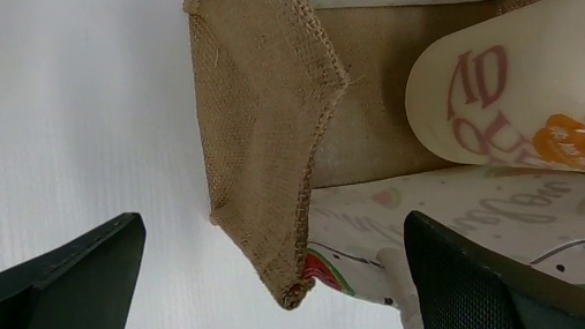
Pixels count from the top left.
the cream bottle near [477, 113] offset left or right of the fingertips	10 cm right
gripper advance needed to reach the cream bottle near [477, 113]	8 cm
